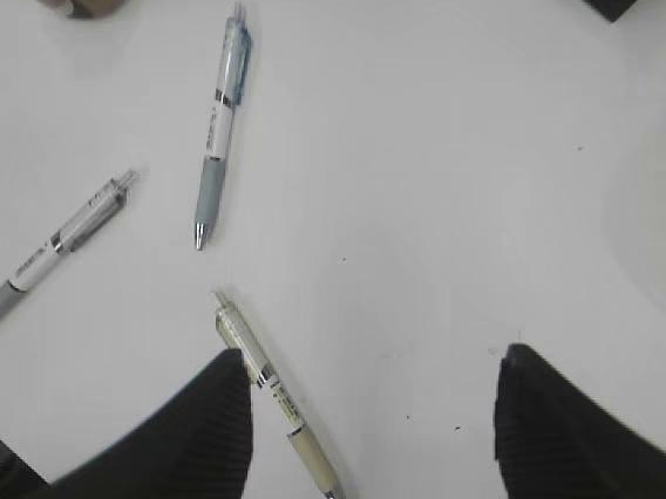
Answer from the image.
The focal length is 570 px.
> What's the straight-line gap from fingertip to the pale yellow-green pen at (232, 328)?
approximately 9.0 inches
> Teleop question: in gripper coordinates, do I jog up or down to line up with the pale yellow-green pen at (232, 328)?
down
